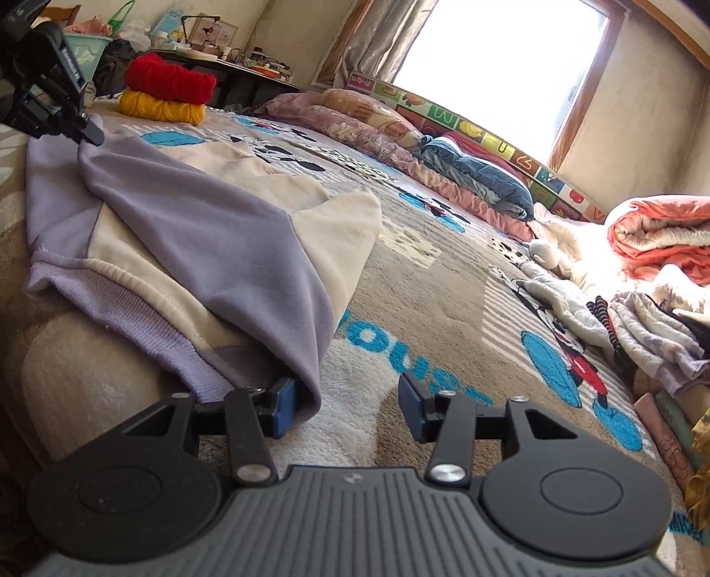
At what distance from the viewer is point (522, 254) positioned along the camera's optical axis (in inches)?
35.27

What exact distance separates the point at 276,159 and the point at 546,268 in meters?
0.915

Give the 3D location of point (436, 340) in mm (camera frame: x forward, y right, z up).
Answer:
(249, 66, -32)

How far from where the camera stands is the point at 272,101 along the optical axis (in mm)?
1462

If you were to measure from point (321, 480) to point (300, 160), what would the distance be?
2.092ft

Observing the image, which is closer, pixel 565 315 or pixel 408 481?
pixel 408 481

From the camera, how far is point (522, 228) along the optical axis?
1208 mm

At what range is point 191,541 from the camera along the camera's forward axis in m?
0.036

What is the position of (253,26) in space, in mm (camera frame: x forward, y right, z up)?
(1770, -732, 2046)

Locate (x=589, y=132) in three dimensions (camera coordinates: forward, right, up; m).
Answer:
(1.312, 1.338, 0.935)

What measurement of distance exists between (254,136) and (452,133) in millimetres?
1271

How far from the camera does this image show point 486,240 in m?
0.808

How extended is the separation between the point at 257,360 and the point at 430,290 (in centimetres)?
23.0

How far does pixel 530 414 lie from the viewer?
3.12 inches

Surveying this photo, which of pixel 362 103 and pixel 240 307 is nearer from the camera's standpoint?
pixel 240 307

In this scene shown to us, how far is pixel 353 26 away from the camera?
1.553 meters

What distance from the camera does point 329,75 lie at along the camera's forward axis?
5.728ft

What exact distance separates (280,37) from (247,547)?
261.8 centimetres

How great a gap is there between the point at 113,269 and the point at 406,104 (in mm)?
1894

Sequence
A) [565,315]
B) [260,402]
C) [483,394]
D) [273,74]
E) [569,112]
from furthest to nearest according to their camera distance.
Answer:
[273,74]
[569,112]
[565,315]
[483,394]
[260,402]

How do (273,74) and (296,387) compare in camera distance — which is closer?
(296,387)

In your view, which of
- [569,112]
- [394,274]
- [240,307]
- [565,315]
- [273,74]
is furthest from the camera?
[273,74]

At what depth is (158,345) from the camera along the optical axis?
0.133 meters
